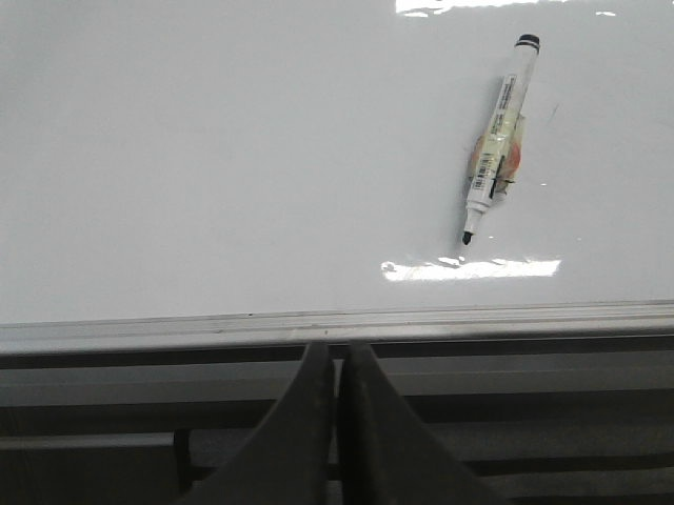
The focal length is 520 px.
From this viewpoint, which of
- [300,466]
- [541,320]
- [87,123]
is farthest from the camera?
[87,123]

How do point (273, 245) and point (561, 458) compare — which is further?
point (561, 458)

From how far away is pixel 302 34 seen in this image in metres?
0.357

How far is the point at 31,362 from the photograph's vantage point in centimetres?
32.9

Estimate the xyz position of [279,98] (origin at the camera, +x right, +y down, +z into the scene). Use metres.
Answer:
(-0.039, -0.089, 0.349)

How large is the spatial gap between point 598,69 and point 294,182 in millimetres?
215

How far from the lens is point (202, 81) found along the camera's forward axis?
13.90 inches

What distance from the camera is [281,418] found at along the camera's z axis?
8.0 cm

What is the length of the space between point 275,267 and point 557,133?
203mm

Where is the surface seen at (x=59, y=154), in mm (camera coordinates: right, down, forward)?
(-183, -51, 345)

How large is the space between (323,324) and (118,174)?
0.545 ft

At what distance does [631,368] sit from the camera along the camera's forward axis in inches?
13.32

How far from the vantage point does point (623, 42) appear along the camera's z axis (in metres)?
0.349

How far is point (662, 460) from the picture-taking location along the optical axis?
1.266 feet

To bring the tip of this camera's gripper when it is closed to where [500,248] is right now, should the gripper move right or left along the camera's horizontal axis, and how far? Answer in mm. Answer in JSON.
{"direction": "right", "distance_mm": 103}

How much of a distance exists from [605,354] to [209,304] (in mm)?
248

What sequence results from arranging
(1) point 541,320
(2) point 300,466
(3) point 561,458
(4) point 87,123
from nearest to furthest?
(2) point 300,466, (1) point 541,320, (4) point 87,123, (3) point 561,458

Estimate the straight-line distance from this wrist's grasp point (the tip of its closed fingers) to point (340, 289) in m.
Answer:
0.210

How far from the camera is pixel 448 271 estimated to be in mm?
327

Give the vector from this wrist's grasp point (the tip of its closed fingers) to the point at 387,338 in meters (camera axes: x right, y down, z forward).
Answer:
(0.031, 0.032, 0.201)

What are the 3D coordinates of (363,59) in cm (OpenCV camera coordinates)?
(1.8, -11.7, 35.3)

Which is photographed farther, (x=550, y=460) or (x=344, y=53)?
(x=550, y=460)

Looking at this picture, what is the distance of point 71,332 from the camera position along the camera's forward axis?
32.3cm

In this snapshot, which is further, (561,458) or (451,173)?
(561,458)

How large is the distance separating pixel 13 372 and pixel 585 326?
0.360 meters

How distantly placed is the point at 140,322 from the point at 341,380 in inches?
9.97

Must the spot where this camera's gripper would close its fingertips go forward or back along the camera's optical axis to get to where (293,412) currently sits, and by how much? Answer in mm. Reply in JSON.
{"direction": "back", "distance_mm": 35}
